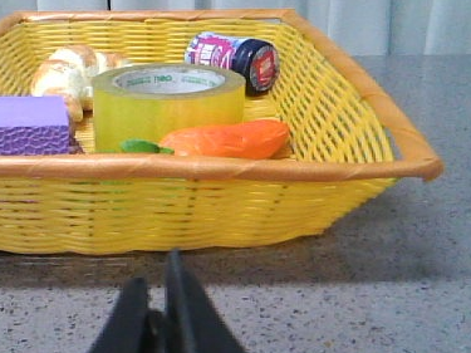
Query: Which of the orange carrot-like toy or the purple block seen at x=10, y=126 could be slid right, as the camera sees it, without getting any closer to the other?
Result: the orange carrot-like toy
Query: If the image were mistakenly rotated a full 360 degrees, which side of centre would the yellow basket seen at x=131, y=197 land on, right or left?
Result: left
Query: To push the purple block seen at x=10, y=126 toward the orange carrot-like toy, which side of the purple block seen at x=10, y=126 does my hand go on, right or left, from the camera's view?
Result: left
